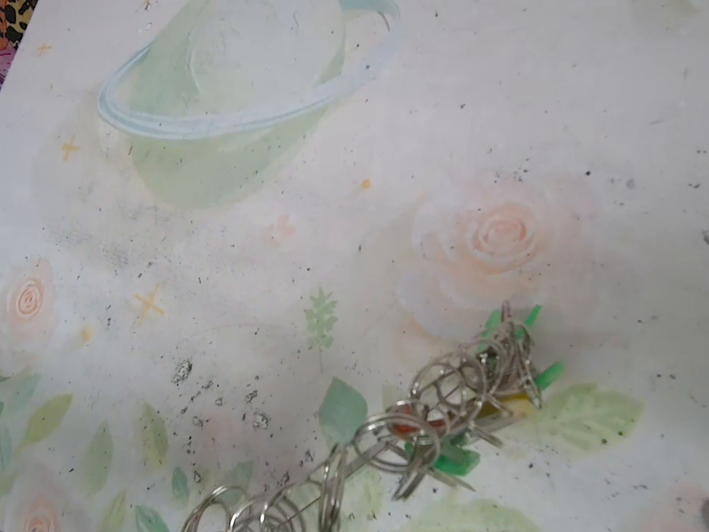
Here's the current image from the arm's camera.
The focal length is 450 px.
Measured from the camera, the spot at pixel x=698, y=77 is 23.8 cm away.
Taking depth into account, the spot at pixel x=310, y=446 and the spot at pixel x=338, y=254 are 10.8 cm apart.
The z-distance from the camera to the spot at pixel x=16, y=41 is 52.5 cm.
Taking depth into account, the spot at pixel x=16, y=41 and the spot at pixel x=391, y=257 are 54.9 cm apart.
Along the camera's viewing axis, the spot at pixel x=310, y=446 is 24.9 cm out.
